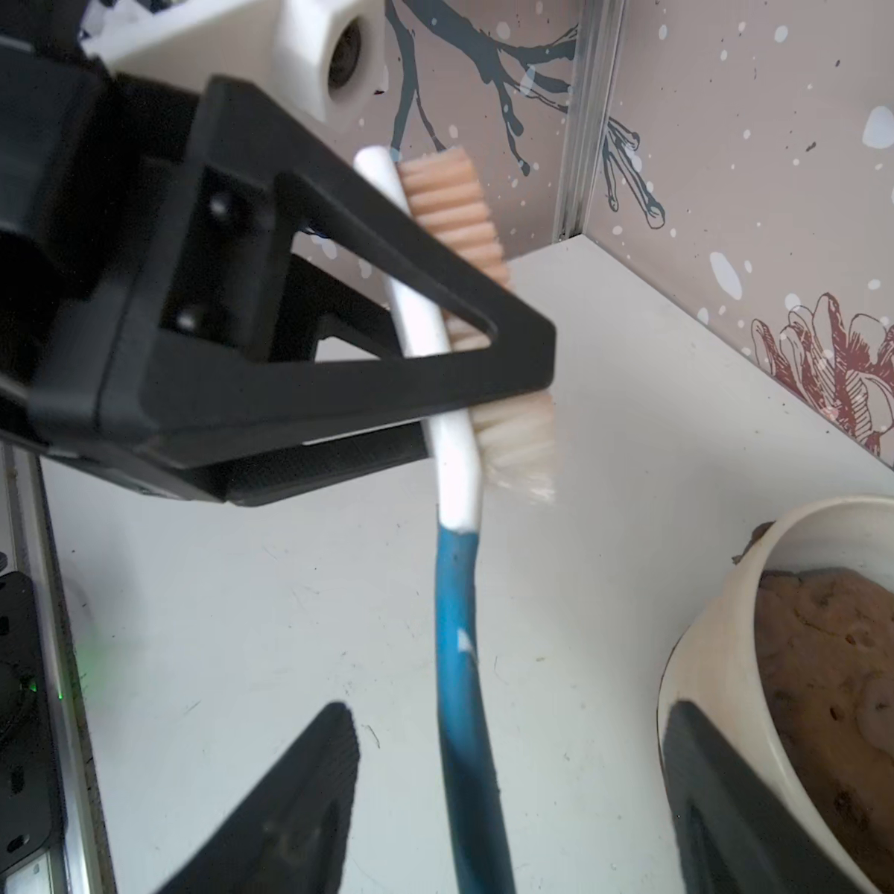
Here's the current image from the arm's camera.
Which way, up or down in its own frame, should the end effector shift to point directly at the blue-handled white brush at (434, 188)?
It's up in the gripper's frame.

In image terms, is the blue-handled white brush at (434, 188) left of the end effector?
Yes

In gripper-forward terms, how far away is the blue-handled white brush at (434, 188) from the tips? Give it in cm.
7 cm or so.

